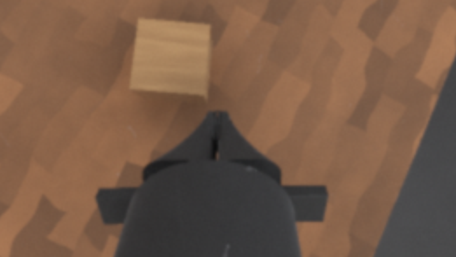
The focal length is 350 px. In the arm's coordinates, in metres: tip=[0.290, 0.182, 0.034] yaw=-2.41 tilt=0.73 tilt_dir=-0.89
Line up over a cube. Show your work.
Cube: at (172, 62)
Going straight down, the gripper lands at: (218, 126)
Gap right in the image ≈ -0.024 m
Gap up in the image ≈ 0.031 m
Image right, in the arm's axes = (cos(yaw), sin(yaw)) = (cos(-2.41), sin(-2.41)) = (-0.744, -0.668)
Image up, in the arm's axes = (-sin(yaw), cos(yaw)) = (0.668, -0.744)
Move = gap right × image right + gap up × image up = -0.024 × (-0.744, -0.668) + 0.031 × (0.668, -0.744) = (0.039, -0.007) m
Goal = tip + move = (0.290, 0.182) + (0.039, -0.007) = (0.329, 0.175) m
Distance to move = √(0.039² + (-0.007)²) = 0.040 m
Lined up before the move (within 0.02 m)? 0.040 ≥ 0.02, so no
